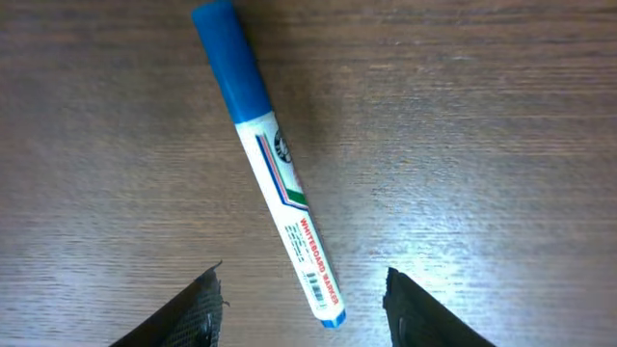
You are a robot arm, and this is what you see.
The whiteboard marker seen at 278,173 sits 43 millimeters from the gripper's fingertips.
